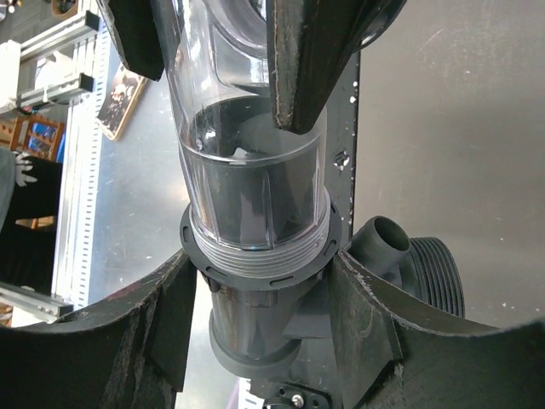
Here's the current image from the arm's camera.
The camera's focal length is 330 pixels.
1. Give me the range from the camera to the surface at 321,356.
The camera is 356mm from the surface at 321,356.
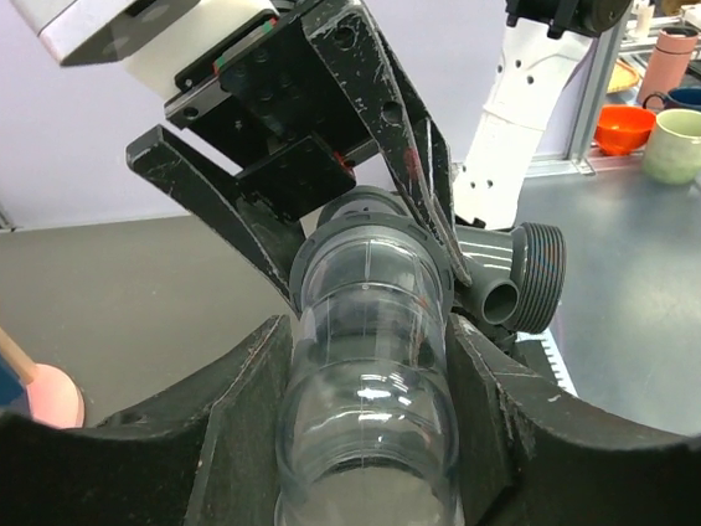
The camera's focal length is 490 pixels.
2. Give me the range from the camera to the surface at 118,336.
The camera is 633mm from the surface at 118,336.
